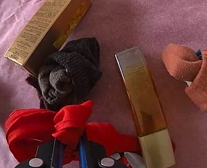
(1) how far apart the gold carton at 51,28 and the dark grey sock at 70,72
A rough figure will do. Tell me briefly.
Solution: Best guess: 55 millimetres.
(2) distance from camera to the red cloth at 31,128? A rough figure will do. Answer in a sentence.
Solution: Its depth is about 118 millimetres.
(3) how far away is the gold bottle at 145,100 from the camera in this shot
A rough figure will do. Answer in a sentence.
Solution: It's roughly 154 millimetres from the lens.
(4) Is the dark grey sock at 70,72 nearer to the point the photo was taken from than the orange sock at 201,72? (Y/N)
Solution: N.
